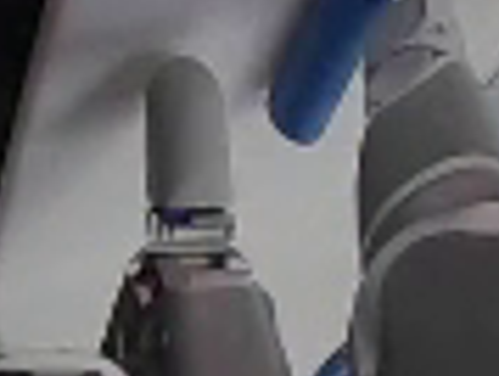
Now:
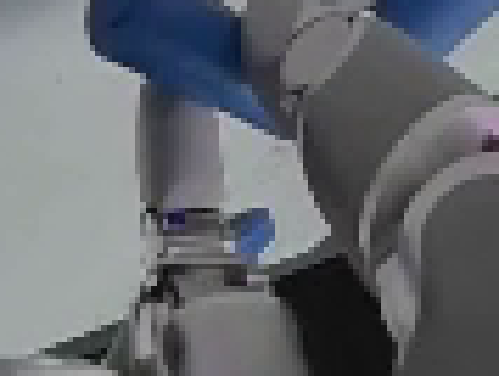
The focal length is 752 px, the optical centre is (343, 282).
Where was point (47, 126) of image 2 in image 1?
[264, 260]
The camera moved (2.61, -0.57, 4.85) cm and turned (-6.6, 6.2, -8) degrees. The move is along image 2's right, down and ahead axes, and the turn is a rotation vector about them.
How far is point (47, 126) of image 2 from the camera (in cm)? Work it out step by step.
Same point in image 1: (264, 260)
Lens distortion: too large to triangulate
Estimated depth ≈ 17.3 cm
